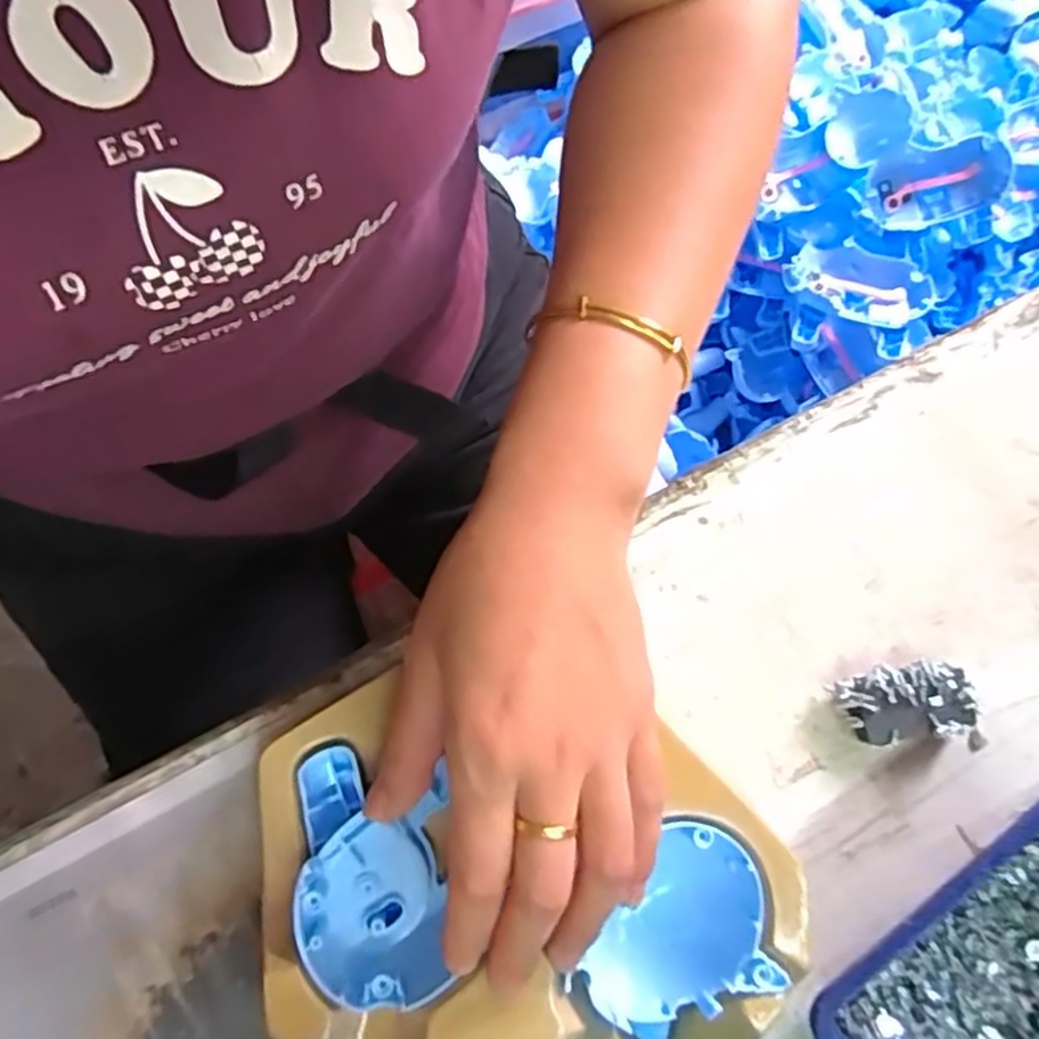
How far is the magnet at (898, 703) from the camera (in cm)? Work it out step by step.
Endpoints: (833, 700), (977, 702)
Real span ≈ 6.2 cm
Span in the image = √((977 − 833)² + (702 − 700)²) = 144 px
Focal length ≈ 820 px
Depth = focal length × real span / span in the image = 820 × 6.2 / 144 = 35.3 cm
